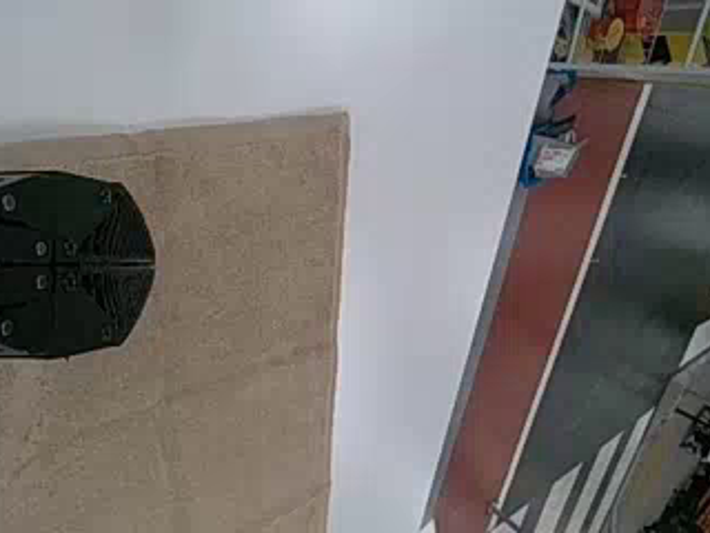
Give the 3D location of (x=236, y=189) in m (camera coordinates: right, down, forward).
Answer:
(-0.081, -0.052, 0.321)

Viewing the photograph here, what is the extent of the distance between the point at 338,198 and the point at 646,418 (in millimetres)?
6485

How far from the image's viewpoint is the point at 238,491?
0.419 meters

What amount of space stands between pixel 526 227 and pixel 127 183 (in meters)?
2.291

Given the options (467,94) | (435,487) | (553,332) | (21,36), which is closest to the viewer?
(21,36)

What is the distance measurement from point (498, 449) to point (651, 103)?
7.258ft

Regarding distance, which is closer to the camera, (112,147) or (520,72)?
(112,147)

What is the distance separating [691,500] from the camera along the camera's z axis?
30.221 feet

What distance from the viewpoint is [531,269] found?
2.541m

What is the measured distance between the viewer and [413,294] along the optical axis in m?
0.503

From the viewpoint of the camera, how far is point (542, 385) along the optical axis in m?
3.213

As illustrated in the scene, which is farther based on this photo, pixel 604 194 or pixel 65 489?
pixel 604 194

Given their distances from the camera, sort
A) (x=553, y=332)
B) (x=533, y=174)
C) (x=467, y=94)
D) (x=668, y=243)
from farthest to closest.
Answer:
(x=668, y=243), (x=553, y=332), (x=533, y=174), (x=467, y=94)

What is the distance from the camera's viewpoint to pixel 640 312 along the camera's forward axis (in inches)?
159.81

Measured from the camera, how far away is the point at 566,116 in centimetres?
223.5

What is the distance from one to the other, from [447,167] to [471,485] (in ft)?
9.906

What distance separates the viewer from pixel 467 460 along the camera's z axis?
9.406 ft

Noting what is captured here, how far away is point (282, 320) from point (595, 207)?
2797mm

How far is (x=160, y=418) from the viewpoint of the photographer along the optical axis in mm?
338

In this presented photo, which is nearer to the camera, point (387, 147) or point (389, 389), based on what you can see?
point (387, 147)

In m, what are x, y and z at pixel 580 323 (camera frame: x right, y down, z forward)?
(1.465, 0.371, 3.269)

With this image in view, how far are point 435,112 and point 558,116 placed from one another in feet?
6.636

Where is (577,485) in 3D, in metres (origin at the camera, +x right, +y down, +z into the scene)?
(2.103, 2.077, 4.724)
